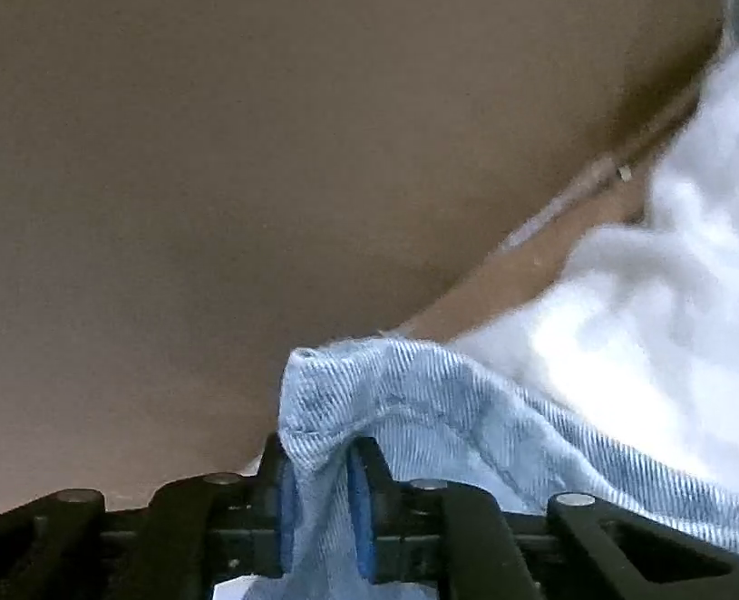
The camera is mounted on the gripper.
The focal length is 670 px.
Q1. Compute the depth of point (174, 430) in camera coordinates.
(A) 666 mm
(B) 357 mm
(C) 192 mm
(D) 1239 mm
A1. C

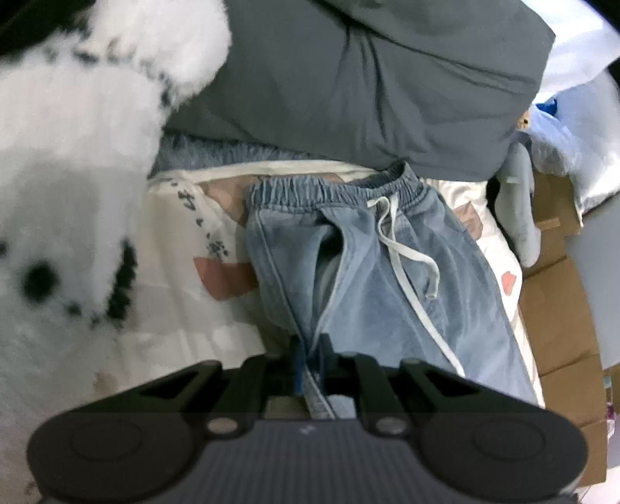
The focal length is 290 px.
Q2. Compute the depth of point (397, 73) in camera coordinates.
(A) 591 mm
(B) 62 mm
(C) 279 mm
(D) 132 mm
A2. C

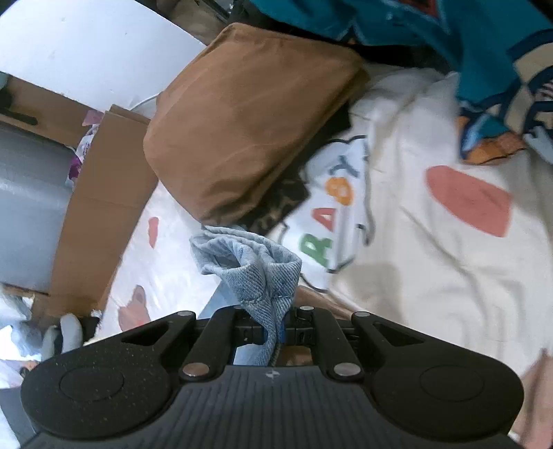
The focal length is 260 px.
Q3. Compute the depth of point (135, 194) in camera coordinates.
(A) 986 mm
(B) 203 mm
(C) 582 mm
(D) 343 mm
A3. C

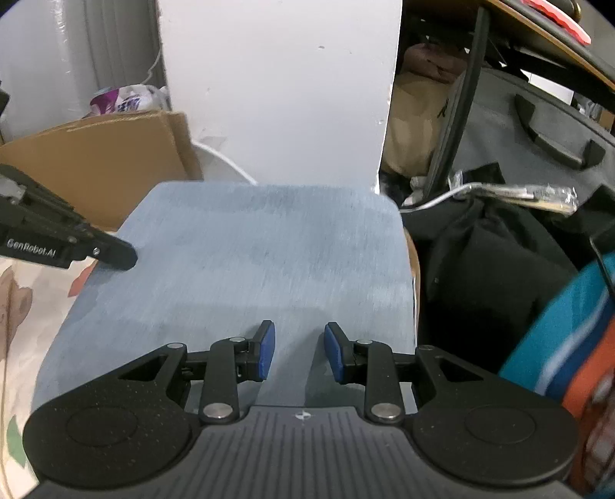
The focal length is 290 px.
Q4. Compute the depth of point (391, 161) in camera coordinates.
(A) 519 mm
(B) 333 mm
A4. A

